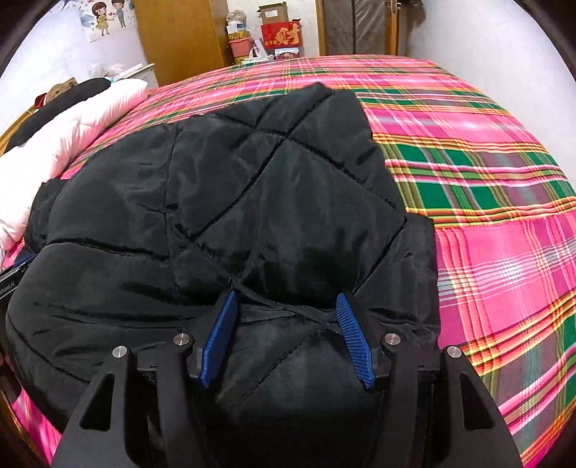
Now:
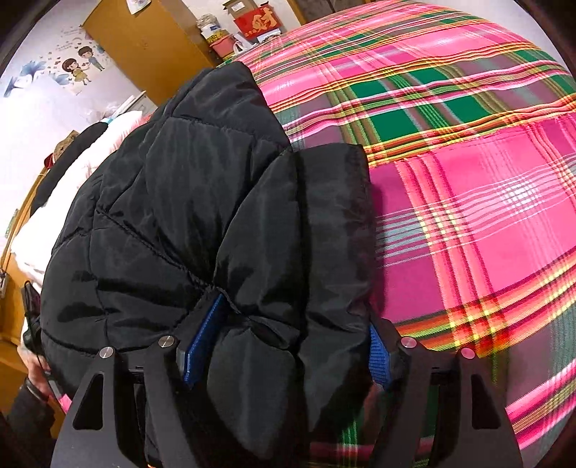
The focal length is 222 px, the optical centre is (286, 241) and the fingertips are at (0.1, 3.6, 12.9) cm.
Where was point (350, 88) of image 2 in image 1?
[396, 146]
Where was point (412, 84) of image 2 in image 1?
[446, 162]
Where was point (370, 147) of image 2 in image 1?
[417, 210]
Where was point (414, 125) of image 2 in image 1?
[449, 201]
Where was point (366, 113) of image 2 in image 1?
[412, 177]
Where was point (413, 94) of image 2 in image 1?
[447, 172]
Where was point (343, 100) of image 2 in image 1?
[392, 157]
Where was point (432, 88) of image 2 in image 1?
[461, 171]
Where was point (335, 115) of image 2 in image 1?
[387, 169]
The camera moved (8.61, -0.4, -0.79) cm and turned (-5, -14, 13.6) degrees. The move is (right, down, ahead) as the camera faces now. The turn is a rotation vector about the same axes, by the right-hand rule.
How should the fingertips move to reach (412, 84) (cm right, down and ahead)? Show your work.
In image 1: (446, 162)
Lens distortion: too large to triangulate
Estimated depth: about 15.8 cm
Right of the camera: about 13.0 cm
Down from the camera: about -16.2 cm
From the fingertips = (right, down, depth) - fingertips = (13.0, -16.2, 15.8) - (0.1, 3.6, 12.9) = (12.9, -19.8, 2.9) cm
Between the fingers? no
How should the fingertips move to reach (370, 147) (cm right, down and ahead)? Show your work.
In image 1: (417, 210)
Lens distortion: too large to triangulate
Estimated depth: about 14.9 cm
Right of the camera: about 6.4 cm
Down from the camera: about -7.1 cm
From the fingertips = (right, down, depth) - fingertips = (6.4, -7.1, 14.9) - (0.1, 3.6, 12.9) = (6.3, -10.7, 2.0) cm
Between the fingers? no
